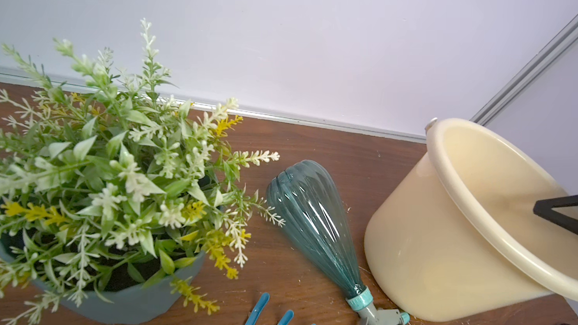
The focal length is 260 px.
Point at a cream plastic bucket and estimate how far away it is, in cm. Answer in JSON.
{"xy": [462, 253], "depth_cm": 25.0}
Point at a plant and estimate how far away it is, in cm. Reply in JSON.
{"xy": [106, 177], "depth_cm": 12.5}
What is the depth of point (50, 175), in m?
0.12
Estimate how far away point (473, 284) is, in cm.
26.0
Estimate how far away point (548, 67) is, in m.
0.60
